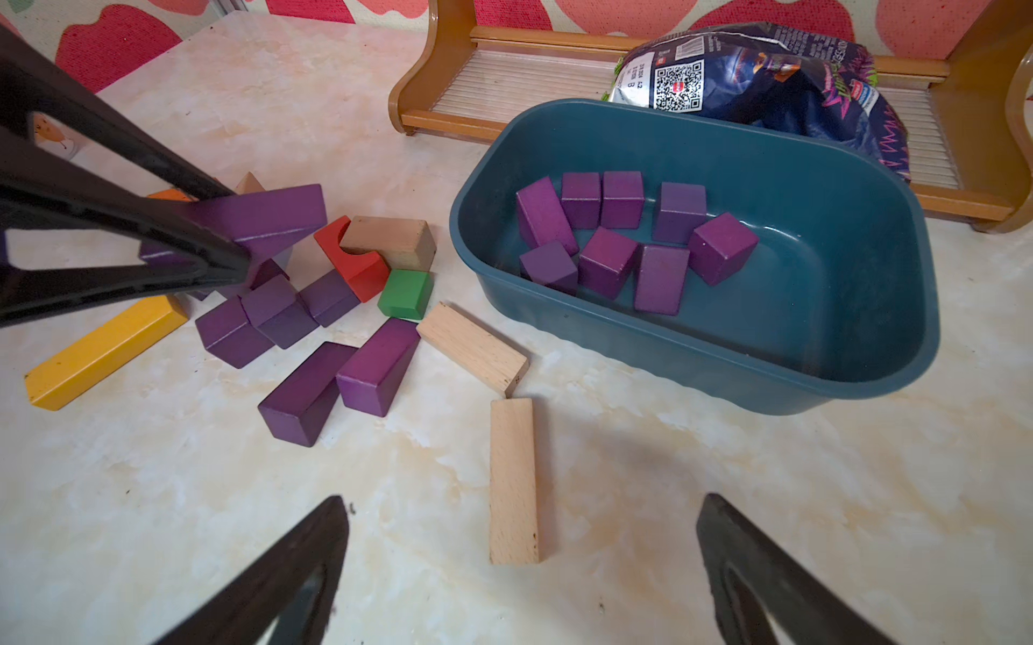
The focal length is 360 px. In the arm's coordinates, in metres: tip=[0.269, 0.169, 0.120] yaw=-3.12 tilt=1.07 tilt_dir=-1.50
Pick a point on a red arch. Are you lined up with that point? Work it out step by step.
Red arch: pixel (359, 267)
Spot straight below the gripper: (536, 544)
Gap right in the picture ≈ -0.123 m
Gap up in the picture ≈ 0.157 m
Picture right, in the arm's axes = (cos(yaw), sin(yaw)) = (cos(-3.12), sin(-3.12)) = (-1.000, -0.022)
Picture up, in the arm's axes = (-sin(yaw), cos(yaw)) = (0.022, -1.000)
Move = gap right · picture right + gap up · picture up = -0.123 · (-1.000, -0.022) + 0.157 · (0.022, -1.000) = (0.126, -0.154) m
Goal = tip + move = (0.269, 0.169) + (0.126, -0.154) = (0.395, 0.015) m
Distance to move = √(0.126² + (-0.154)²) = 0.199 m
Lined up (within 0.02 m)? 0.199 ≥ 0.02, so no
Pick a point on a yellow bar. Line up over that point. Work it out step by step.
Yellow bar: pixel (106, 353)
Spot straight below the gripper: (536, 544)
Gap right in the picture ≈ -0.297 m
Gap up in the picture ≈ 0.103 m
Picture right, in the arm's axes = (cos(yaw), sin(yaw)) = (cos(-3.12), sin(-3.12)) = (-1.000, -0.022)
Picture up, in the arm's axes = (-sin(yaw), cos(yaw)) = (0.022, -1.000)
Move = gap right · picture right + gap up · picture up = -0.297 · (-1.000, -0.022) + 0.103 · (0.022, -1.000) = (0.299, -0.096) m
Goal = tip + move = (0.269, 0.169) + (0.299, -0.096) = (0.568, 0.073) m
Distance to move = √(0.299² + (-0.096)²) = 0.314 m
Lined up before moving (within 0.02 m)? 0.314 ≥ 0.02, so no
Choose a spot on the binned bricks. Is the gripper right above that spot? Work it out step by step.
Binned bricks: pixel (609, 262)
Spot straight below the gripper: (536, 544)
Gap right in the picture ≈ 0.050 m
Gap up in the picture ≈ 0.144 m
Picture right, in the arm's axes = (cos(yaw), sin(yaw)) = (cos(-3.12), sin(-3.12)) = (-1.000, -0.022)
Picture up, in the arm's axes = (-sin(yaw), cos(yaw)) = (0.022, -1.000)
Move = gap right · picture right + gap up · picture up = 0.050 · (-1.000, -0.022) + 0.144 · (0.022, -1.000) = (-0.047, -0.145) m
Goal = tip + move = (0.269, 0.169) + (-0.047, -0.145) = (0.222, 0.024) m
Distance to move = √((-0.047)² + (-0.145)²) = 0.152 m
Lined up (within 0.02 m)? 0.152 ≥ 0.02, so no
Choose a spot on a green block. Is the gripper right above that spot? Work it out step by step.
Green block: pixel (404, 294)
Spot straight below the gripper: (536, 544)
Gap right in the picture ≈ -0.091 m
Gap up in the picture ≈ 0.142 m
Picture right, in the arm's axes = (cos(yaw), sin(yaw)) = (cos(-3.12), sin(-3.12)) = (-1.000, -0.022)
Picture up, in the arm's axes = (-sin(yaw), cos(yaw)) = (0.022, -1.000)
Move = gap right · picture right + gap up · picture up = -0.091 · (-1.000, -0.022) + 0.142 · (0.022, -1.000) = (0.094, -0.140) m
Goal = tip + move = (0.269, 0.169) + (0.094, -0.140) = (0.363, 0.029) m
Distance to move = √(0.094² + (-0.140)²) = 0.169 m
Lined up (within 0.02 m)? 0.169 ≥ 0.02, so no
